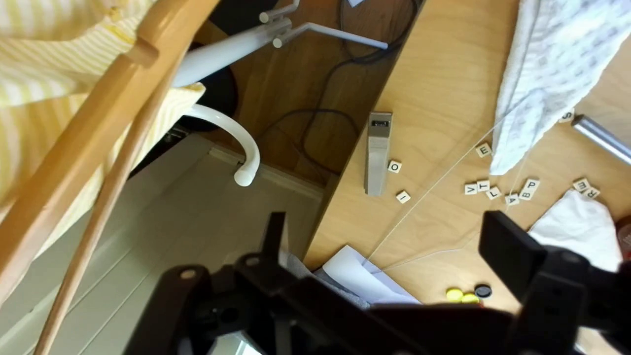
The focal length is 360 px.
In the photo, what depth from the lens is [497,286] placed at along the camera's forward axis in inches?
27.36

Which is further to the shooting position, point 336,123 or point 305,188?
point 305,188

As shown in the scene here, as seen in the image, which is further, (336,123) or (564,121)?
(336,123)

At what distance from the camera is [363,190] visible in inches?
25.34

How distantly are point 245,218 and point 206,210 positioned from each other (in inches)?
5.27

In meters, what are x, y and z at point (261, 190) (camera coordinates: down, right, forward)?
(0.042, -0.226, 1.421)

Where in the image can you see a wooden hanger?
(93, 162)

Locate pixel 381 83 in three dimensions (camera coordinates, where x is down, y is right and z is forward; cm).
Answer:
(-34.2, 22.2, 127.7)

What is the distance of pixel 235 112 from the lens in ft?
4.73

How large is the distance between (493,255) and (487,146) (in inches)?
18.04

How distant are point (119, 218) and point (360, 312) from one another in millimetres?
1156

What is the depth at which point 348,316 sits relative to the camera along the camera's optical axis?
84mm

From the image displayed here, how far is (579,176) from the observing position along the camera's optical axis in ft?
1.83

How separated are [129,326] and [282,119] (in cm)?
86.9

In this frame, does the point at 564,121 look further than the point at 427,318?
Yes

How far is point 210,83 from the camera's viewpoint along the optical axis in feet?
4.45

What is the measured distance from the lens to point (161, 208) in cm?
115.8

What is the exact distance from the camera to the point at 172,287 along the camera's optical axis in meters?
0.10
